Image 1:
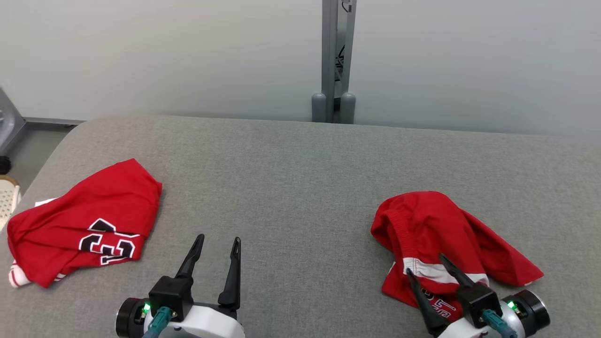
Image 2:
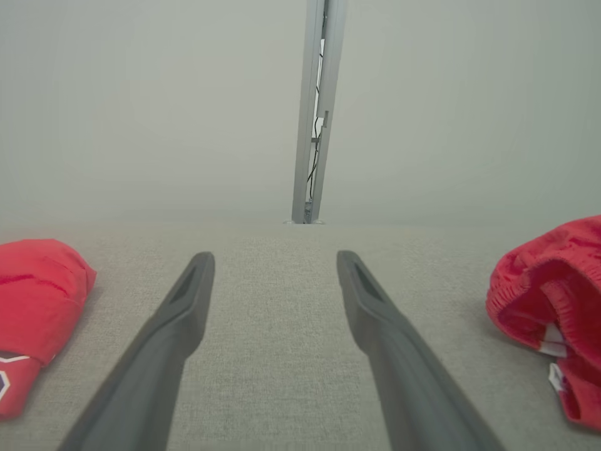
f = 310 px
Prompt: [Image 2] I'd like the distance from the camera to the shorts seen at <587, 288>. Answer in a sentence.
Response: The depth of the shorts seen at <587, 288> is 8.5 inches.

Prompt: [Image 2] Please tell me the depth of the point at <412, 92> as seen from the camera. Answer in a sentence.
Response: The z-distance from the camera to the point at <412, 92> is 25.6 inches.

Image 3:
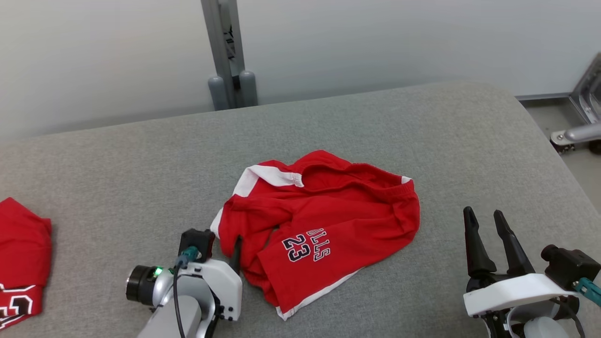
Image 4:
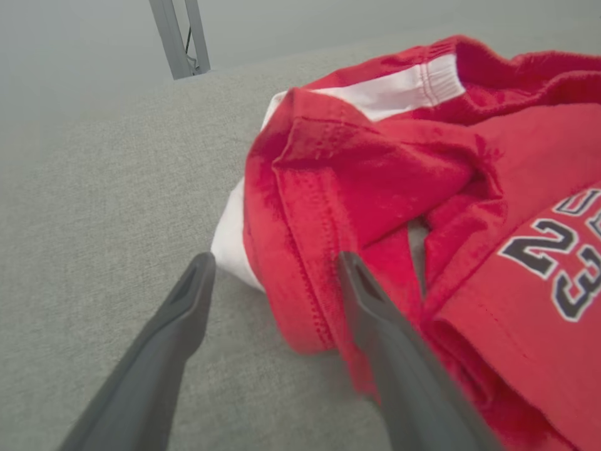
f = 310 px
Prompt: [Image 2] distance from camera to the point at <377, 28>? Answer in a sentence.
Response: From where the picture was taken, the point at <377, 28> is about 23.2 inches away.

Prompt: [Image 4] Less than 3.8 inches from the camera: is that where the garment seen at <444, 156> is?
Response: no

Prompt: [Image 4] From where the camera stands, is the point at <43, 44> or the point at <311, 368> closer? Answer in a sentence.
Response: Weighing the point at <43, 44> against the point at <311, 368> for camera distance, the nearer is the point at <311, 368>.

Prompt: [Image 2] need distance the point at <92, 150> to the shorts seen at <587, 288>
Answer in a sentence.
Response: The 3D distance between the point at <92, 150> and the shorts seen at <587, 288> comes to 30.4 inches.

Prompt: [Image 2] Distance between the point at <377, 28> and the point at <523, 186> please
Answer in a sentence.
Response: The distance separating the point at <377, 28> and the point at <523, 186> is roughly 20.4 inches.

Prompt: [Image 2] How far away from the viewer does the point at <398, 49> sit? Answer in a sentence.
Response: The depth of the point at <398, 49> is 24.0 inches.

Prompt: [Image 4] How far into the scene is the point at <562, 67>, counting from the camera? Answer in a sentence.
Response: Measured from the camera, the point at <562, 67> is 7.1 inches away.

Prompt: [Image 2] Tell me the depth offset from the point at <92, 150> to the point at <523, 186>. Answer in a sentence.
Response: Seen from the camera, the point at <523, 186> lies further off than the point at <92, 150> by about 6.3 inches.

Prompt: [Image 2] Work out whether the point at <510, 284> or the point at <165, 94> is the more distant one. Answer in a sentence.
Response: Out of the point at <510, 284> and the point at <165, 94>, the one further from the camera is the point at <165, 94>.

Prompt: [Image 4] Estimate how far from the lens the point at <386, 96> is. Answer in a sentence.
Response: Looking through the camera, the point at <386, 96> is about 6.6 inches away.

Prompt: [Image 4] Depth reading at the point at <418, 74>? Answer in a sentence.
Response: The camera depth at the point at <418, 74> is 6.4 inches.

